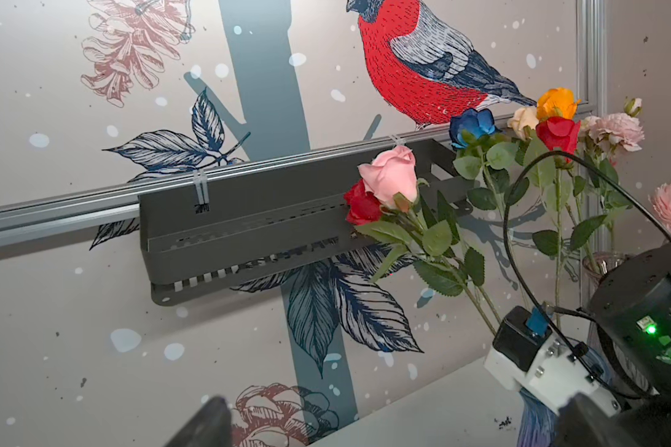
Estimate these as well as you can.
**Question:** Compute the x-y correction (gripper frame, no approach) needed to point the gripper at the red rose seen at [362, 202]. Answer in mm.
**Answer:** Left by 29 mm; down by 128 mm.

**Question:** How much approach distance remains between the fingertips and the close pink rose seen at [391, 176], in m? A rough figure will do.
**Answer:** 0.29 m.

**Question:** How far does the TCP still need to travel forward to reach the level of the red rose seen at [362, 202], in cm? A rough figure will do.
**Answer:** 31 cm.

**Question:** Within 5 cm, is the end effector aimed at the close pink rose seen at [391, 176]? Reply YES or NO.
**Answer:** NO.

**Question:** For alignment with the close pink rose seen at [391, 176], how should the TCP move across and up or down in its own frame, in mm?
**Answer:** Right by 1 mm; down by 90 mm.

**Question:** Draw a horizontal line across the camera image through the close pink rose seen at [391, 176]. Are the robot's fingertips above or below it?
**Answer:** Below.

